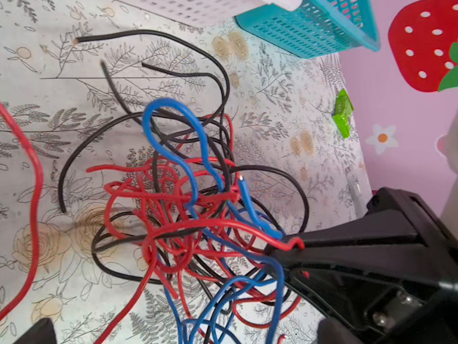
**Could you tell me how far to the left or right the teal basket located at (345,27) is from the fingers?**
18.2 cm to the right

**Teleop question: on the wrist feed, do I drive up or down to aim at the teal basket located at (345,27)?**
up

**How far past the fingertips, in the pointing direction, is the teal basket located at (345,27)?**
30.5 cm

